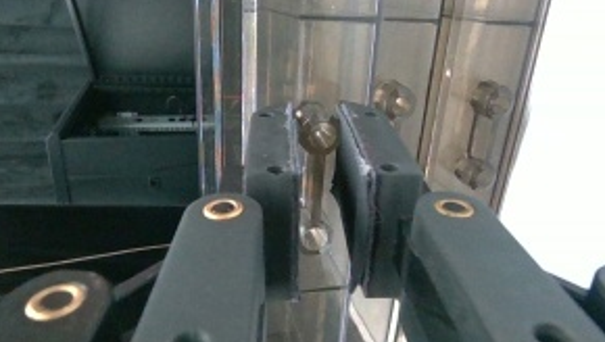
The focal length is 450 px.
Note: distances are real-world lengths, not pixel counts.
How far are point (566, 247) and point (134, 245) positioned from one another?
1221 millimetres

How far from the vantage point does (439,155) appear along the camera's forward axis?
0.156 m

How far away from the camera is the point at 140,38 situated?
1577mm

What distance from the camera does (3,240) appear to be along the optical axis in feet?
3.660

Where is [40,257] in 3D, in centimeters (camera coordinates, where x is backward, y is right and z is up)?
(-115.4, -68.2, -22.6)

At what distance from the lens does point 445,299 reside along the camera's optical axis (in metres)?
0.067

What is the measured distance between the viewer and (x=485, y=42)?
0.472 ft

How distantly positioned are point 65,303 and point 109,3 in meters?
1.633

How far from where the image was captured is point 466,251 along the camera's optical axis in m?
0.068

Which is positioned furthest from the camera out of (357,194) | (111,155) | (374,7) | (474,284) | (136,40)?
(136,40)

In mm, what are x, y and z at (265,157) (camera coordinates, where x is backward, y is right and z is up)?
(-89, -7, 3)

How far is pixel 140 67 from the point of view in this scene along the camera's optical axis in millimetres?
1679

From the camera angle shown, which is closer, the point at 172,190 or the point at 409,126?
the point at 409,126

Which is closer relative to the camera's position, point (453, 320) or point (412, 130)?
point (453, 320)

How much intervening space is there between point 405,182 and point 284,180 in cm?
2.3

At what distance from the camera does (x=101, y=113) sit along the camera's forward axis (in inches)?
66.13

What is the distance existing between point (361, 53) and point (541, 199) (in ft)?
0.259

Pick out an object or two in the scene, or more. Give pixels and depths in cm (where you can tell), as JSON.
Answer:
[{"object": "small metal handle", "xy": [318, 155]}, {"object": "open dark case", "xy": [126, 119], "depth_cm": 167.7}]
